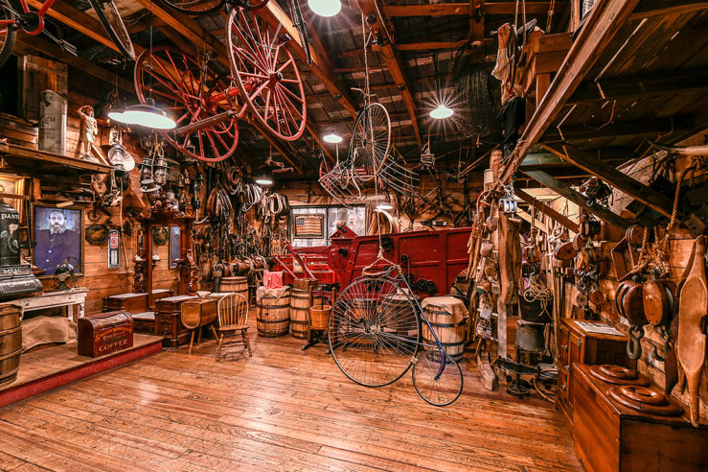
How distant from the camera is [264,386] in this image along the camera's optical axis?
3.52 m

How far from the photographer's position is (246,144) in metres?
9.19

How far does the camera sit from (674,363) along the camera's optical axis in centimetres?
176

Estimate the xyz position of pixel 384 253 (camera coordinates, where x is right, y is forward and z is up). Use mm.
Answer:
(538, 4992, -314)

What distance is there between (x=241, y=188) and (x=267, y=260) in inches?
93.0

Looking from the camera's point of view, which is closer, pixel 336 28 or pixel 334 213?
pixel 336 28

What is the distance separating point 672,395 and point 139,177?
8182mm

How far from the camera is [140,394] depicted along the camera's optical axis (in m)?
3.32

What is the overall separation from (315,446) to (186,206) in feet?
19.7

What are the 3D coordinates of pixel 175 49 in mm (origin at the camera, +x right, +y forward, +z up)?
(-2865, 4656, 2994)

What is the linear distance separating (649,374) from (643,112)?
2.03m

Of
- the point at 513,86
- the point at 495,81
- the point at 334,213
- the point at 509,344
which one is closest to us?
the point at 513,86

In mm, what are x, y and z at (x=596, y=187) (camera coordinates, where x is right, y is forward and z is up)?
(2269, 2659, 451)

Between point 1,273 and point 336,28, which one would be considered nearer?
point 1,273

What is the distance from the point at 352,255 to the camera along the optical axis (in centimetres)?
534

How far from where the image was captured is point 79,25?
3852 millimetres

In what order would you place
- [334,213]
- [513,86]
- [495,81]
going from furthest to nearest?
[334,213], [495,81], [513,86]

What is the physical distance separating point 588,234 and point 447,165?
6.58 meters

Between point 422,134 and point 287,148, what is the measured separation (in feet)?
13.5

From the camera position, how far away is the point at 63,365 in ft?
11.8

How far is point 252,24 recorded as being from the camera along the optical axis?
4606mm

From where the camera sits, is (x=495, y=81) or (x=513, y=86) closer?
(x=513, y=86)

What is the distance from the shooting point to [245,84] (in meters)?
4.02
